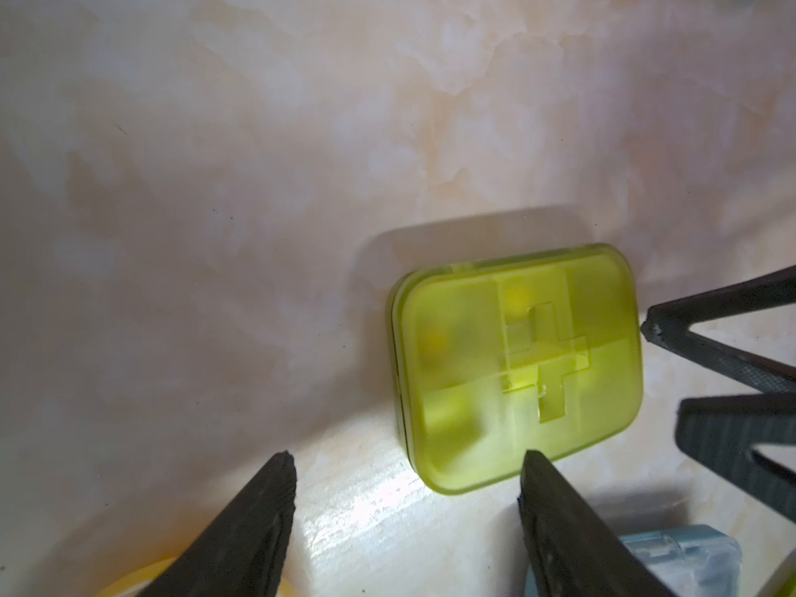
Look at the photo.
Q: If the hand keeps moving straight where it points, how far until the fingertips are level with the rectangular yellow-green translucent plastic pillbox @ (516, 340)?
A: 3.5 cm
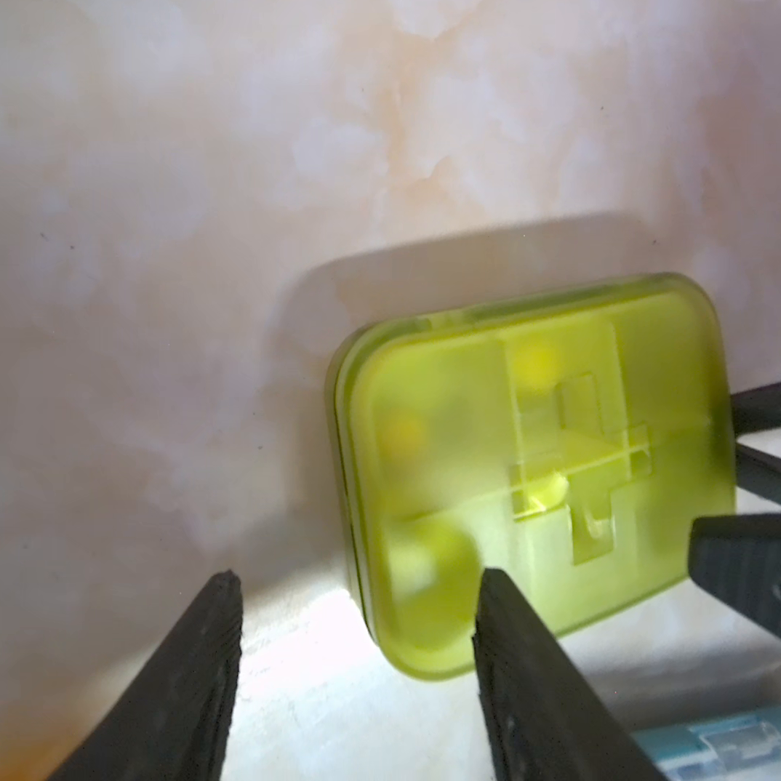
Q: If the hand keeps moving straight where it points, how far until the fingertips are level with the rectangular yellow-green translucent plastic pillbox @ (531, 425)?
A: 2.5 cm
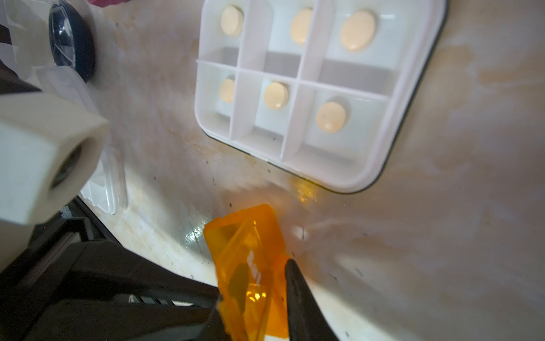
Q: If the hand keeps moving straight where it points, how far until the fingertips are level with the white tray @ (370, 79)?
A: 1.6 cm
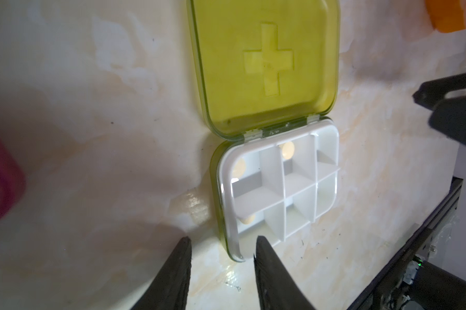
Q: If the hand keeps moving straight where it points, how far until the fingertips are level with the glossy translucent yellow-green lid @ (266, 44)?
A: 5.1 cm
